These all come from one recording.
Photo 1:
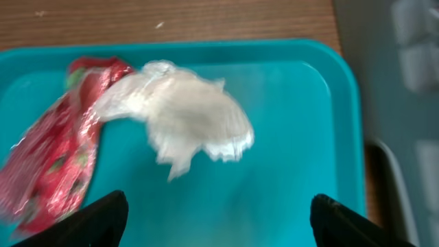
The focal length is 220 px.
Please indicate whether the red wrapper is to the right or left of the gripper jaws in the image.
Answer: left
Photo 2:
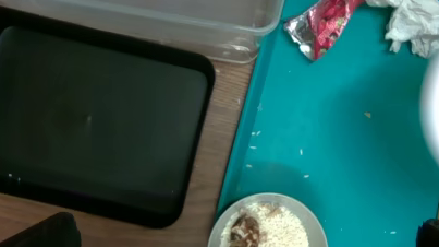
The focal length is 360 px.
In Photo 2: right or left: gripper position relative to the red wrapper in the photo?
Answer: left
